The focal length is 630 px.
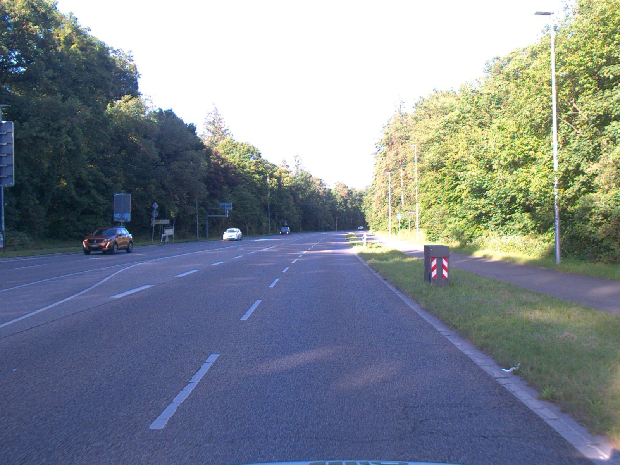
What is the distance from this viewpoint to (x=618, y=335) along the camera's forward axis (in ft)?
28.1

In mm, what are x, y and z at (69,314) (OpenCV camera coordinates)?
(-4315, 1412, 11360)

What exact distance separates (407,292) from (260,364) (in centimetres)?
849

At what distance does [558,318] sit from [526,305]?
1589 mm

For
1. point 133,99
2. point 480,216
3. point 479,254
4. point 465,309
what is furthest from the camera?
point 133,99

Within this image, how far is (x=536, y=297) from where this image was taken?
13.0 metres

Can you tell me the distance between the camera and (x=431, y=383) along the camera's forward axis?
6.43 metres

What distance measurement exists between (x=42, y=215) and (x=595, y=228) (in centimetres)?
4349

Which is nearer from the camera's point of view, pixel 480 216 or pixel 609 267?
pixel 609 267

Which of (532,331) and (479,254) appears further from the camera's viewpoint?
(479,254)

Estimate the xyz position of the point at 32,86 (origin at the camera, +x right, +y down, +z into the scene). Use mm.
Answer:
(-21242, -10696, 48468)

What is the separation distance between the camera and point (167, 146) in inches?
2837

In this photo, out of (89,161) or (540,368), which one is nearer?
(540,368)

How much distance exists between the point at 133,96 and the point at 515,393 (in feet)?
234

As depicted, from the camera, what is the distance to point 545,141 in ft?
75.1

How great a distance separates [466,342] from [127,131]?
180 feet

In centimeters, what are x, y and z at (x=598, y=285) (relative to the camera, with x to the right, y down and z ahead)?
(716, 125, 1536)

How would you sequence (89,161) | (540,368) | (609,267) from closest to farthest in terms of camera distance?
1. (540,368)
2. (609,267)
3. (89,161)

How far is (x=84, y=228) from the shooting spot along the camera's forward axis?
52476 mm

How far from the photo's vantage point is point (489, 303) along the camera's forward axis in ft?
41.3

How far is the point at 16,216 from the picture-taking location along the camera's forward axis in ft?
135

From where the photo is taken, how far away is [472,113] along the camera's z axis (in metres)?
49.3

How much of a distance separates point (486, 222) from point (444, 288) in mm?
22606
